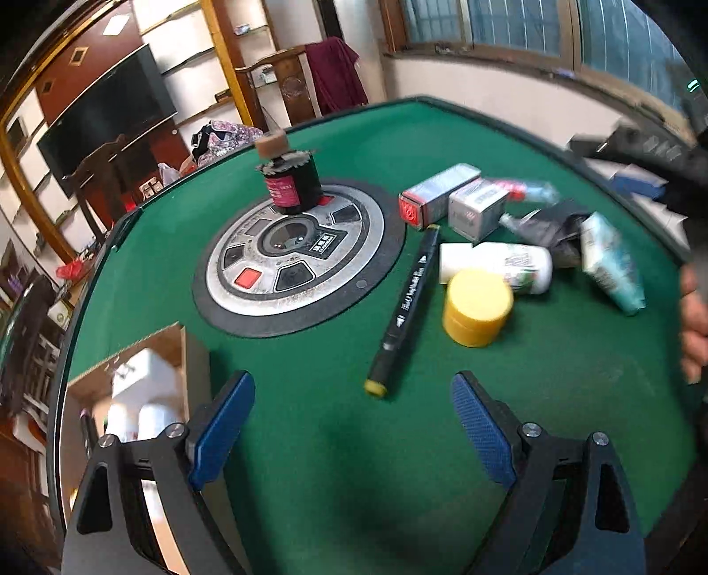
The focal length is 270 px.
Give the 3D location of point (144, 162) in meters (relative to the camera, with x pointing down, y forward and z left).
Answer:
(-1.058, 1.467, 1.638)

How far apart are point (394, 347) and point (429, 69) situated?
1.787 meters

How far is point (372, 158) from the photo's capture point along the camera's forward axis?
0.345m

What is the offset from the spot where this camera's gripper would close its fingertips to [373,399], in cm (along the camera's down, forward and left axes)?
(2.6, 2.3, -1.2)

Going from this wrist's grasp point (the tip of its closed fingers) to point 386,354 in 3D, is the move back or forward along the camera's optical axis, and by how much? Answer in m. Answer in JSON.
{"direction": "forward", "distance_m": 0.025}

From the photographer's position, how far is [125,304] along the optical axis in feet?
0.880

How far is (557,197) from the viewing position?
22.6cm

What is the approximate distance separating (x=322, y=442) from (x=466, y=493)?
88 millimetres

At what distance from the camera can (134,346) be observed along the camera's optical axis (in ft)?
0.535

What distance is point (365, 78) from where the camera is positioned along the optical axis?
1442 millimetres

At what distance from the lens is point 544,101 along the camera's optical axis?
685 mm

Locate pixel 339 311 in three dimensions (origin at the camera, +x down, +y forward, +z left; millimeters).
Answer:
(10, 196, 10)

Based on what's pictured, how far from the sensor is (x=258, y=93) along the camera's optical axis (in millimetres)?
1512

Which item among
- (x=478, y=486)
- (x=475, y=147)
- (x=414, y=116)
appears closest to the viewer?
(x=478, y=486)

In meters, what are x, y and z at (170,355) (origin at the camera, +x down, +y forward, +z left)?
(0.046, 0.178, 0.146)

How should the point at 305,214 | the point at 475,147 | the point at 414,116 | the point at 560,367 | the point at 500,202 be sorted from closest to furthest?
the point at 560,367 < the point at 500,202 < the point at 305,214 < the point at 475,147 < the point at 414,116

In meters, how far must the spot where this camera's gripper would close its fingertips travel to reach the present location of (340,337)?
0.055

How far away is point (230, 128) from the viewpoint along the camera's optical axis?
1.368m

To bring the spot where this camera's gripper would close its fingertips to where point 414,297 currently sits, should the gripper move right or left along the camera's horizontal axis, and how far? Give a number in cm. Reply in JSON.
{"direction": "right", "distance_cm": 4.0}

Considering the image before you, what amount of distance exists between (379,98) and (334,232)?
6.285 feet

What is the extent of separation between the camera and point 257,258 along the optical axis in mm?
251

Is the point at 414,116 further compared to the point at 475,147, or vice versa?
the point at 414,116

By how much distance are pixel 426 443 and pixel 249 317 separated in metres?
0.159

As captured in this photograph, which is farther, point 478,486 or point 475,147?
point 475,147

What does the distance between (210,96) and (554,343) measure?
2.312m

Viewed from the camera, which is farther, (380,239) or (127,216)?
(127,216)

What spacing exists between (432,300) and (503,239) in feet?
0.312
